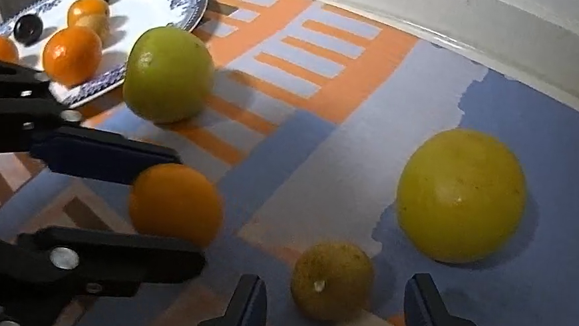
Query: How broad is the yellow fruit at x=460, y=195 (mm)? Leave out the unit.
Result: 46
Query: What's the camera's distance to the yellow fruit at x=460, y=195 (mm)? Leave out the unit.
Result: 132
